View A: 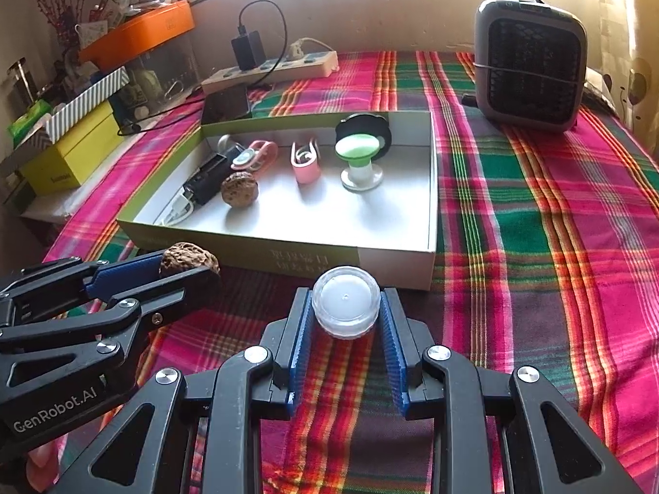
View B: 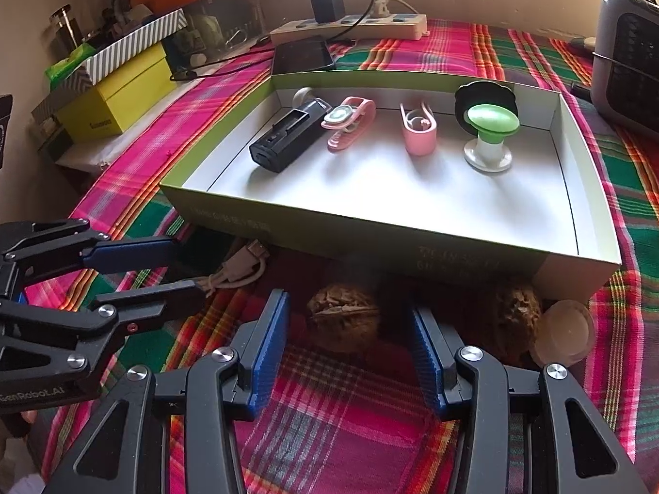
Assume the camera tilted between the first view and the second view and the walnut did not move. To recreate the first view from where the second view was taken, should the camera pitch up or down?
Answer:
Down.
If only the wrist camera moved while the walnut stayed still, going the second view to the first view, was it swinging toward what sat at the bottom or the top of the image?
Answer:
The bottom.
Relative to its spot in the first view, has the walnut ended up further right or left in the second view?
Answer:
Right.
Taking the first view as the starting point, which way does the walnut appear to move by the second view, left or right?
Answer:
Right.
